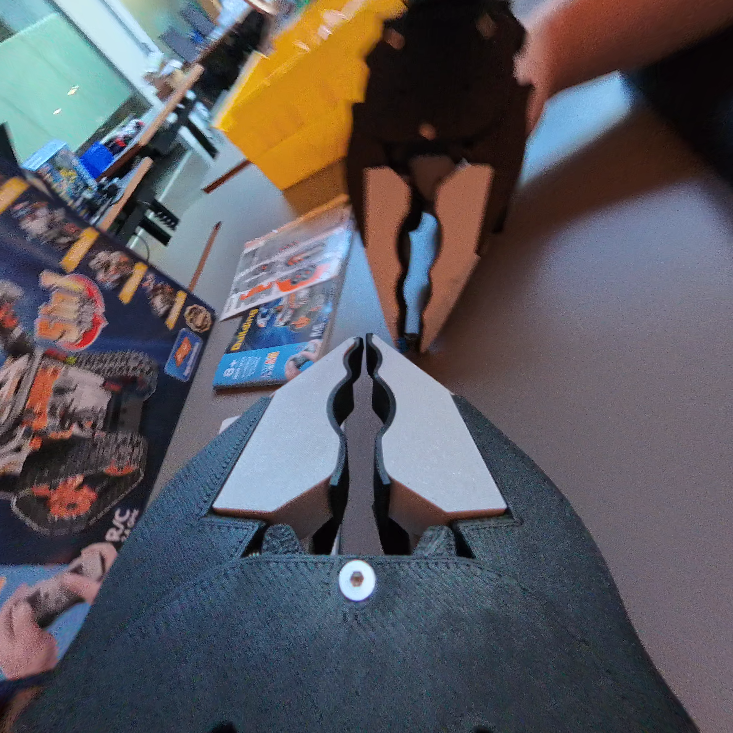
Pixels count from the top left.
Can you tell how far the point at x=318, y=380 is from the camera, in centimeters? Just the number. 10.3
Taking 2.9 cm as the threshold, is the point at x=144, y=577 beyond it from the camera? yes
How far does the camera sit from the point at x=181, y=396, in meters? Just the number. 0.309
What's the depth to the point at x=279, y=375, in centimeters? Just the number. 25.1
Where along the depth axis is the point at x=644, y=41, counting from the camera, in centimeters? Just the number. 17.7
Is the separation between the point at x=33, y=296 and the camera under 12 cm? no
